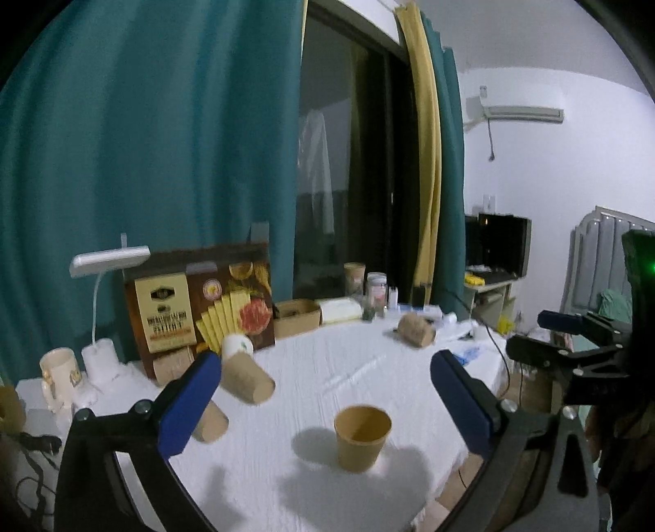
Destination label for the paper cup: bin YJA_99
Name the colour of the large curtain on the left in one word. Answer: Teal
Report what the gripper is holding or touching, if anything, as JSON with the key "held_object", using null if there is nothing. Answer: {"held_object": null}
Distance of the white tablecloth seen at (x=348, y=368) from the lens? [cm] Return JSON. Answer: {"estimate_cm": 51.9}
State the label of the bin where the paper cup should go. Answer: The paper cup should go to bin YJA_99.
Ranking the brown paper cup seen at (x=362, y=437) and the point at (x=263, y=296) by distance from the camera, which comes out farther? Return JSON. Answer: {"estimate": "point at (x=263, y=296)"}
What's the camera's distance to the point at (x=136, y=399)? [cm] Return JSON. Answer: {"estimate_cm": 34.4}
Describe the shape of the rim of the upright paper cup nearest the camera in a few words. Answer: round, like a circle
